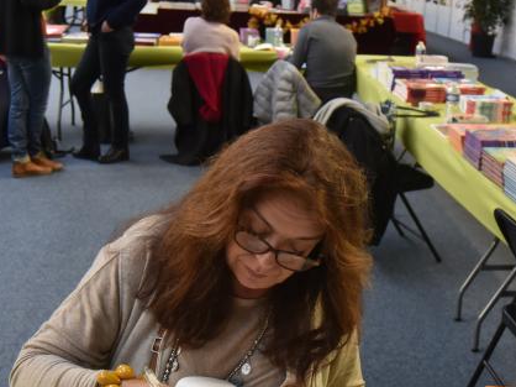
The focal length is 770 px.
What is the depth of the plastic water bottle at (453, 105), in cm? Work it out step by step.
Edges: (453, 83), (451, 123)
Real size ~ 20.7 cm
Apparent size = sqrt((453 - 451)**2 + (123 - 83)**2) = 40 px
Depth = focal length * real size / apparent size = 770 * 20.7 / 40 = 398.5 cm
